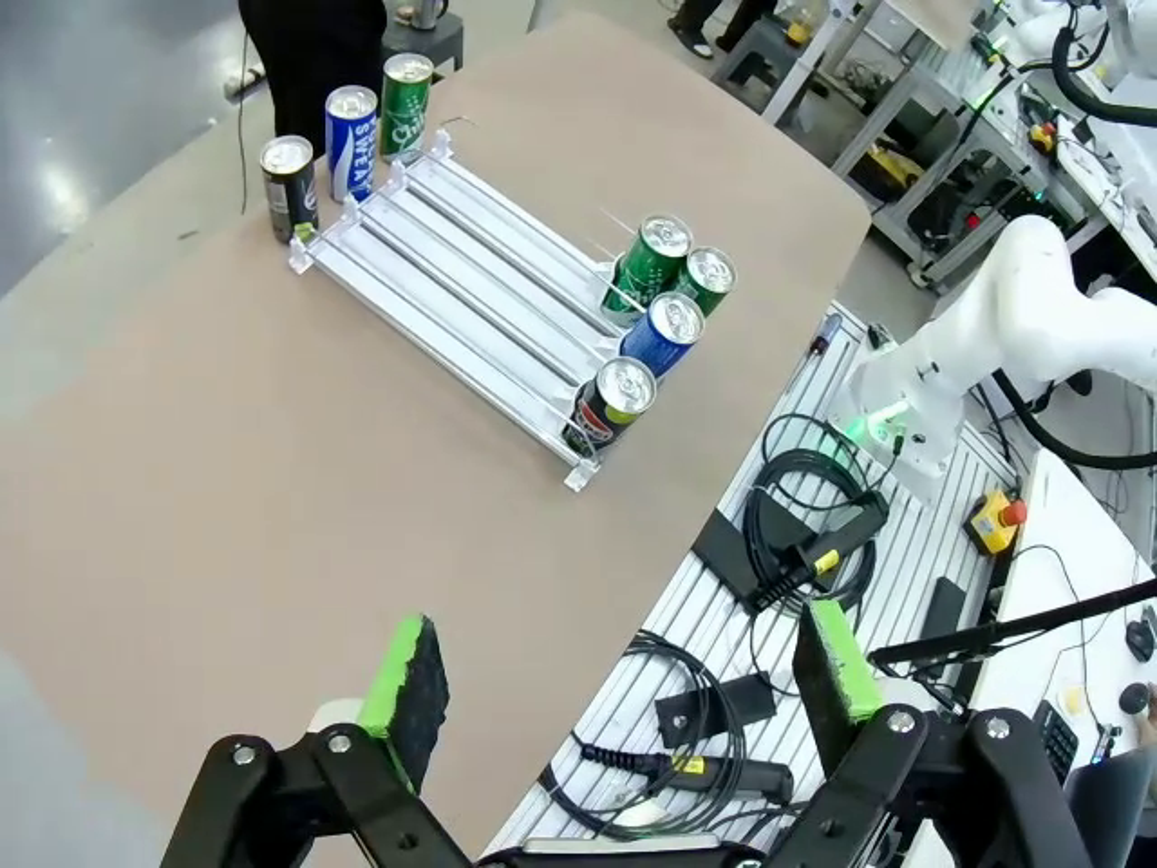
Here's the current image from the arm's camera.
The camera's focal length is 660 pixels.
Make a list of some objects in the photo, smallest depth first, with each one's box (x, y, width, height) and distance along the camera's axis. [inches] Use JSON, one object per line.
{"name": "black soda can", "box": [562, 356, 96, 102], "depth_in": 20.9}
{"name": "black soda can", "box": [260, 136, 60, 108], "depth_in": 21.2}
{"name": "blue soda can", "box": [620, 291, 85, 87], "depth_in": 21.5}
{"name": "blue soda can", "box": [325, 85, 53, 118], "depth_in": 22.2}
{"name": "green soda can", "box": [602, 215, 90, 109], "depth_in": 22.7}
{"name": "green soda can", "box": [673, 248, 63, 68], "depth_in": 22.8}
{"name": "green soda can", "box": [380, 52, 54, 109], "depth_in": 23.3}
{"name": "silver metal rack", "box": [289, 130, 335, 362], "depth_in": 26.3}
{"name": "black keypad", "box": [1034, 702, 45, 83], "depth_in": 28.1}

